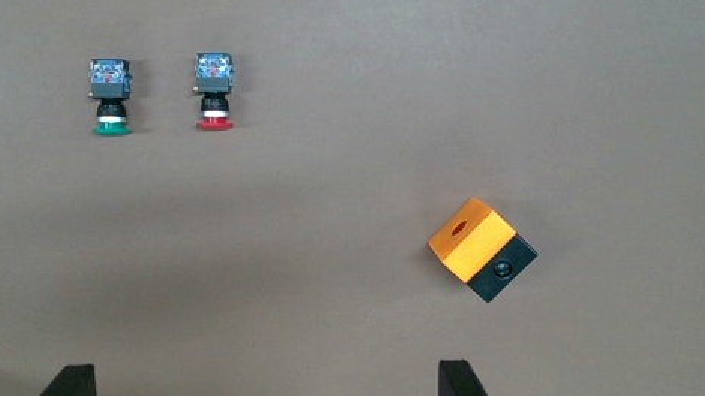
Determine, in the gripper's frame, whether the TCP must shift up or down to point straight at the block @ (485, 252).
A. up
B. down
B.
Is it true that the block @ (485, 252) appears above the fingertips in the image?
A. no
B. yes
B.
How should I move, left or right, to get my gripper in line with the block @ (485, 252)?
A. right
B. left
A.
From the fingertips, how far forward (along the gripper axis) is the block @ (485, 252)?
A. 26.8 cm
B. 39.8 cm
B.
